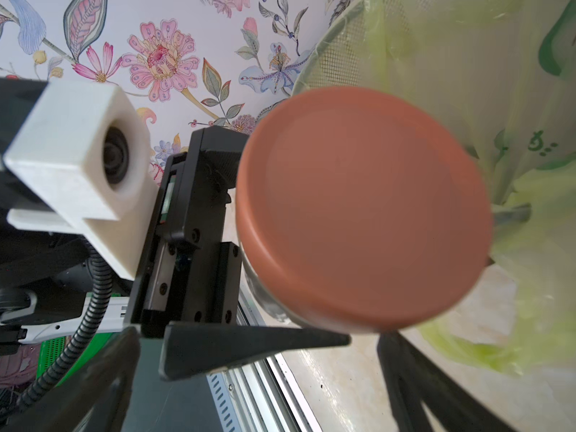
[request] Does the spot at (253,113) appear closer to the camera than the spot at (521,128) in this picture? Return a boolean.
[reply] false
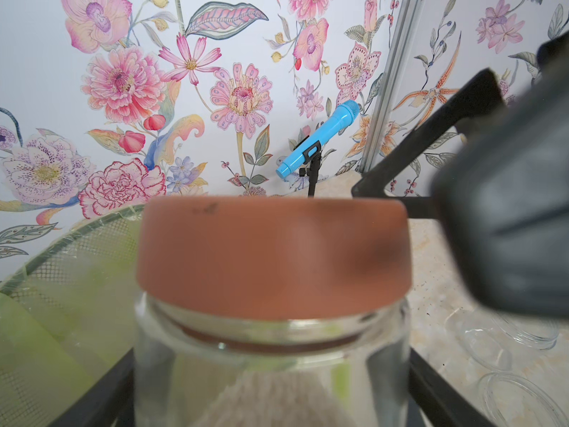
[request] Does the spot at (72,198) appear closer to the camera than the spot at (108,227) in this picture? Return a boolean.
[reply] false
